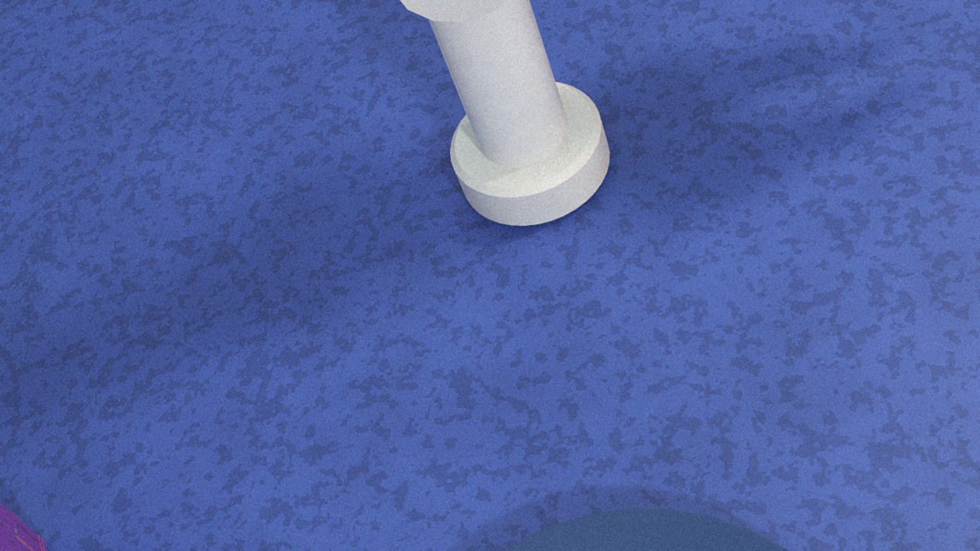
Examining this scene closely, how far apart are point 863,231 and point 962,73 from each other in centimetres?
13.1

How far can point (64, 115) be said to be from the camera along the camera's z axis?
39.81 inches

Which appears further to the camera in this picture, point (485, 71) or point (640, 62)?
point (640, 62)

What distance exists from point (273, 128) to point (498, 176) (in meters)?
0.207

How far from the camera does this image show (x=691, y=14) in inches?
35.45

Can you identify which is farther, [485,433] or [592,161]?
[592,161]

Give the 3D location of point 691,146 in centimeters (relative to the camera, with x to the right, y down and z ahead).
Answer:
(12.4, -7.9, 83.1)

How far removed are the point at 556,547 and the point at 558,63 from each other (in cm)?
36.3

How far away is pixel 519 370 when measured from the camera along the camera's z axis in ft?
2.507

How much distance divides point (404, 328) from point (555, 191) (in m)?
0.121

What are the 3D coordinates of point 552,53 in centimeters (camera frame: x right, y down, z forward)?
(4.2, -15.0, 91.3)

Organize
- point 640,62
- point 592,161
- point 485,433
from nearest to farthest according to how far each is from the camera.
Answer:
point 485,433 → point 592,161 → point 640,62

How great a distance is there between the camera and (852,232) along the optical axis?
76.1 cm

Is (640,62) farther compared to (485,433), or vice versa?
(640,62)

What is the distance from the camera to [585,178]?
810 millimetres

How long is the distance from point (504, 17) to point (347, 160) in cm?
21.5

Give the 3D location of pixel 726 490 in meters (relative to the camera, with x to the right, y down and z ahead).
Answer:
(0.120, 0.109, 0.686)

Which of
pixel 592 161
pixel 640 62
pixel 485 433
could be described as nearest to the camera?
pixel 485 433

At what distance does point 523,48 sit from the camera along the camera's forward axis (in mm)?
746

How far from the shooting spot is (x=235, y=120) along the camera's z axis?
95.7 cm

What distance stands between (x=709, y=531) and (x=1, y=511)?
1.249ft

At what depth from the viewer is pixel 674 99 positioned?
0.858 m

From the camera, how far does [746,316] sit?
746 millimetres
